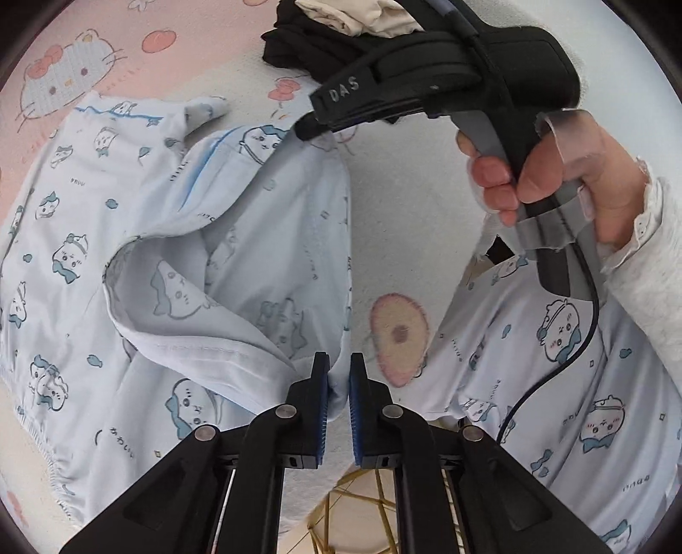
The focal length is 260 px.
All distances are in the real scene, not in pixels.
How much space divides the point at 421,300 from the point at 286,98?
278 millimetres

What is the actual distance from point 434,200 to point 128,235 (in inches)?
10.93

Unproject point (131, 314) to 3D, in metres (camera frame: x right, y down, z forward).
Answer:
(-0.121, 0.014, 0.120)

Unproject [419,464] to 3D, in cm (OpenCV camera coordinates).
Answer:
(2.1, 4.6, 5.6)

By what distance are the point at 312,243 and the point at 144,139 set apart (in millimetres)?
192

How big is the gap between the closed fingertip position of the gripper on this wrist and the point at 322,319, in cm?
3.8

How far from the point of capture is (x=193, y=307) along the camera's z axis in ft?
0.43

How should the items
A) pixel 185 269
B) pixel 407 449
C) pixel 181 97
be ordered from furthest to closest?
pixel 181 97, pixel 185 269, pixel 407 449

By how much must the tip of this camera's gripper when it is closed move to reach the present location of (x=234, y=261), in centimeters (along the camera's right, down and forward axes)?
(-6.7, -5.3, 3.1)

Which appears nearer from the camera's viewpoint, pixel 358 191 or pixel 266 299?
pixel 266 299

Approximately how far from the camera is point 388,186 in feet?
0.81

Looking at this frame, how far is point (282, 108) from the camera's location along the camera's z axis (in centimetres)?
24.8

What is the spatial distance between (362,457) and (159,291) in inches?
5.46

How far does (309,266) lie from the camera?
0.17 m

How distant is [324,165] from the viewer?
0.592 ft

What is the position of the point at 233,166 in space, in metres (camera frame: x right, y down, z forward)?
(-0.070, -0.083, 0.154)

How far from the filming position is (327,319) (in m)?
0.16

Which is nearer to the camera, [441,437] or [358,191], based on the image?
[441,437]

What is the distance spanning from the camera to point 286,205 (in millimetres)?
169

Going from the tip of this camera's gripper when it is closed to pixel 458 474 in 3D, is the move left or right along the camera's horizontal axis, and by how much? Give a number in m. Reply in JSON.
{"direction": "right", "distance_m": 0.037}

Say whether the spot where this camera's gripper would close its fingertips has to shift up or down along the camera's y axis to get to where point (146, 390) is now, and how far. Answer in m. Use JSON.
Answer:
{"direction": "down", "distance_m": 0.031}

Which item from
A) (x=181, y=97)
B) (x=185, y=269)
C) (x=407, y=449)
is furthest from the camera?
(x=181, y=97)

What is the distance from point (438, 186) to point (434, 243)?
0.08 metres

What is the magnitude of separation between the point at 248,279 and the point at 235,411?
84 mm

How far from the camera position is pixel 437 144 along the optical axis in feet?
0.96

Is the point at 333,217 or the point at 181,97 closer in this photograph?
the point at 333,217

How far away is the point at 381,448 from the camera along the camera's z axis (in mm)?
68
